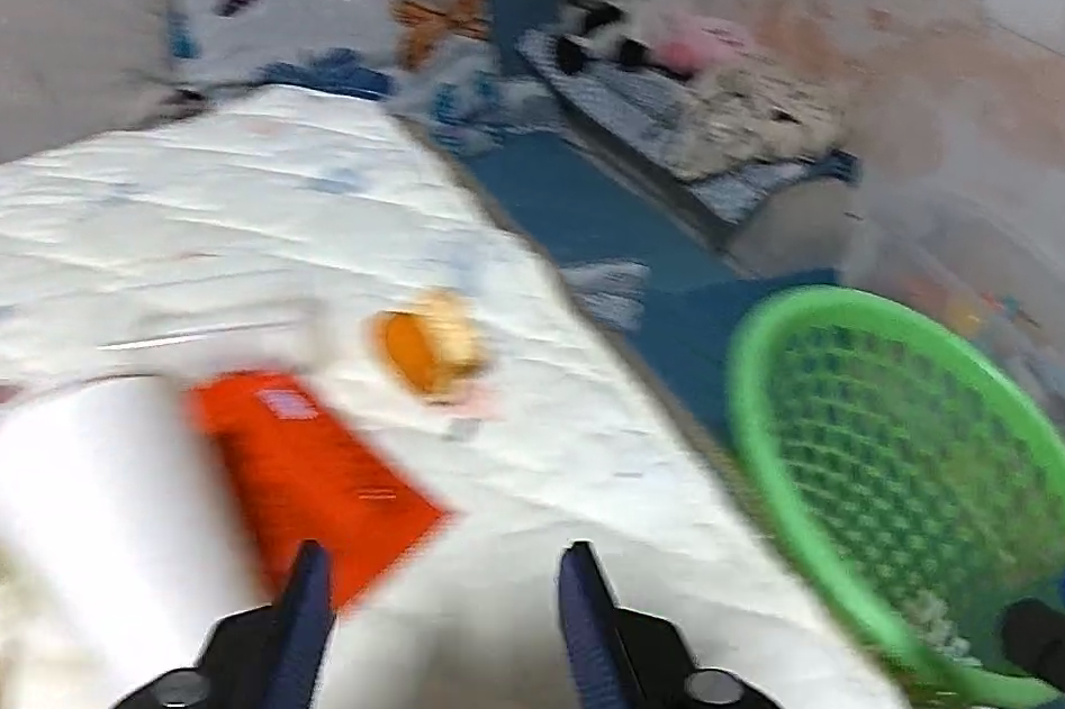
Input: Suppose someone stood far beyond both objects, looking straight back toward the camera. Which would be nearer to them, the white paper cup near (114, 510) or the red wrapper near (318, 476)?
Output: The red wrapper.
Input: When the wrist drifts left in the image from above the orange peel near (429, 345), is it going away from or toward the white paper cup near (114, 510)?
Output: Toward.
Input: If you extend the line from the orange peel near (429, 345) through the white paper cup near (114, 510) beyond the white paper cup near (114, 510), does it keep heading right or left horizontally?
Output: Left.
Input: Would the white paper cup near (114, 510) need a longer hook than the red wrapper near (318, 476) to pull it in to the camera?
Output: No.
